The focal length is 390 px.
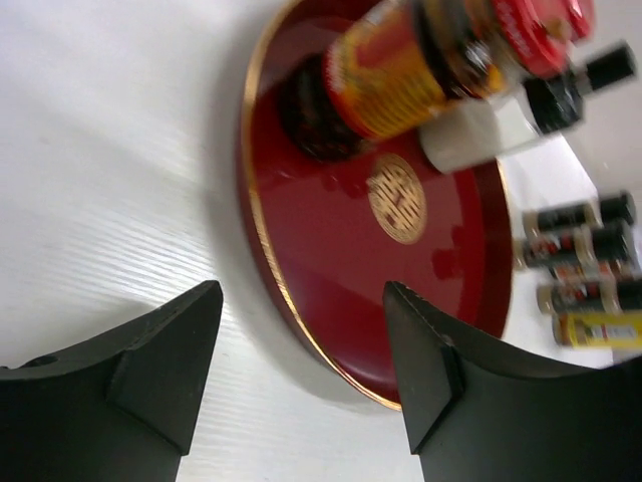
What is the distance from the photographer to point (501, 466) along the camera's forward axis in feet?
0.213

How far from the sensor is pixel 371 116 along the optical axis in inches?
7.70

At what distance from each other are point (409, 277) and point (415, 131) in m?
0.127

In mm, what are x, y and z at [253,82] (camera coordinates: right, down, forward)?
(-30, -80, 191)

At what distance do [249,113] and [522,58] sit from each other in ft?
0.385

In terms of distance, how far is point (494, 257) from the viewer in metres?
0.376

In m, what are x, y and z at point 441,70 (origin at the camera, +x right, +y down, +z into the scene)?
(0.054, -0.073, 0.163)

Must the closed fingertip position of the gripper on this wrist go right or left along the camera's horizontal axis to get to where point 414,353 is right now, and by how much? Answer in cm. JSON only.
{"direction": "right", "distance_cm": 3.3}

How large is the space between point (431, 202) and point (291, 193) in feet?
0.504

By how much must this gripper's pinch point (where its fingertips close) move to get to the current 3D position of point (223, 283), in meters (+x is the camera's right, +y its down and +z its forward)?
(-0.040, 0.002, 0.044)

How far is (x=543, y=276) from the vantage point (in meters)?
0.495

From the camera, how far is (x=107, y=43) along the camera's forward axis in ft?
0.570

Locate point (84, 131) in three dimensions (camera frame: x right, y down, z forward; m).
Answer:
(-0.095, -0.048, 0.161)

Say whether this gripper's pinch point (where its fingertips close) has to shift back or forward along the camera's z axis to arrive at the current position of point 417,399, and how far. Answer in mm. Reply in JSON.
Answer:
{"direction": "back", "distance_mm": 45}

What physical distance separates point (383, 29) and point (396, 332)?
132 millimetres

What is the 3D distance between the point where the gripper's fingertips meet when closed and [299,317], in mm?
43

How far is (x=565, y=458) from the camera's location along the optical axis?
0.050m

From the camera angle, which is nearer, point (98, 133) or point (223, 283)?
point (98, 133)

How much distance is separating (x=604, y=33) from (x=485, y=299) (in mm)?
434

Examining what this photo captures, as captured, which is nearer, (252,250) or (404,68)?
(404,68)

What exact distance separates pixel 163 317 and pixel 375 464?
201mm

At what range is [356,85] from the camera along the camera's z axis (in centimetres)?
18.7

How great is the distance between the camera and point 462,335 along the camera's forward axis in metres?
0.090

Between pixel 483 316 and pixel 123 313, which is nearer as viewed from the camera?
pixel 123 313

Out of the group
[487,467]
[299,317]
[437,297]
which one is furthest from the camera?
[437,297]

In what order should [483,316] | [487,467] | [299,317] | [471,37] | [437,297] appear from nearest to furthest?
[487,467] → [471,37] → [299,317] → [437,297] → [483,316]

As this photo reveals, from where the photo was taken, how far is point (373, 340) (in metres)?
0.255
